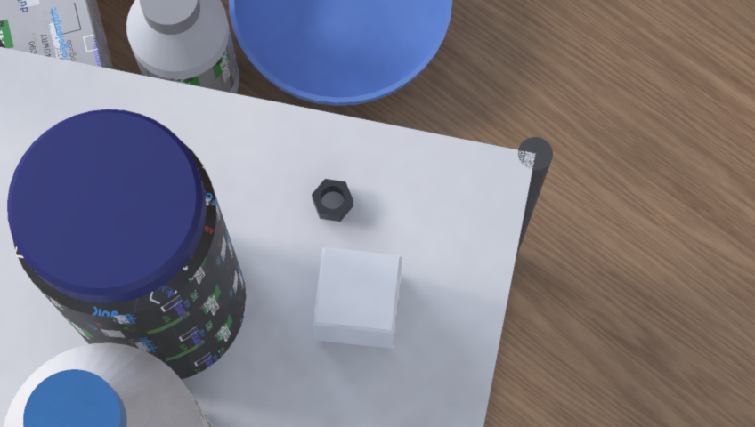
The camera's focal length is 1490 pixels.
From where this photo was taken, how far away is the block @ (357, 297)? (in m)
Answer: 0.609 m, roughly.
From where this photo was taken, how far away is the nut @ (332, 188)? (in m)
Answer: 0.652 m, roughly.
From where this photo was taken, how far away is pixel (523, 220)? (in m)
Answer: 0.737 m, roughly.
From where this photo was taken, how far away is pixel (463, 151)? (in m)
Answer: 0.663 m, roughly.
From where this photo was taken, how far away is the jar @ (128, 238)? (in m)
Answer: 0.492 m, roughly.
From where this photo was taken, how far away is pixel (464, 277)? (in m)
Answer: 0.646 m, roughly.
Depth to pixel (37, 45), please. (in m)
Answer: 0.801 m from the camera.
